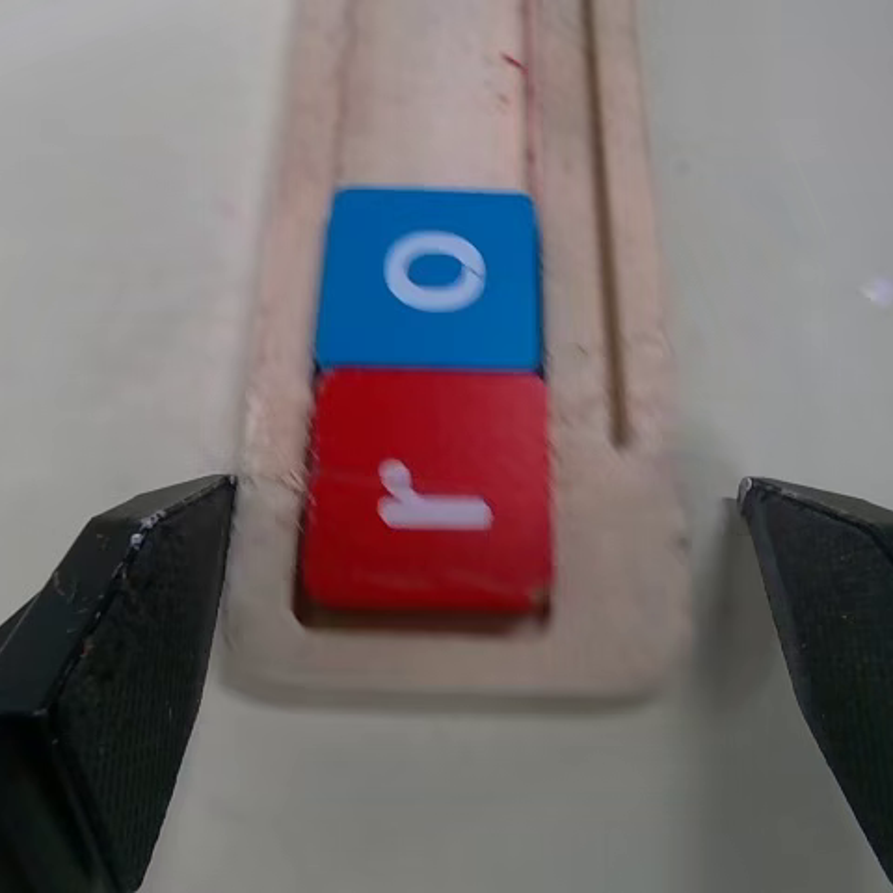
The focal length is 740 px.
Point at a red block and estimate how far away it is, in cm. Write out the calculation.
Location: (430, 460)
Edge pixels: (425, 611), (430, 373)
Apparent size = sqrt((430 - 425)^2 + (611 - 373)^2) = 238 px
Real size ≈ 3.0 cm
Depth = focal length * real size / apparent size = 740 * 3.0 / 238 = 9.3 cm
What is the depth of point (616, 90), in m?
0.119
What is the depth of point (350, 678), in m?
0.088
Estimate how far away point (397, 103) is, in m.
0.120
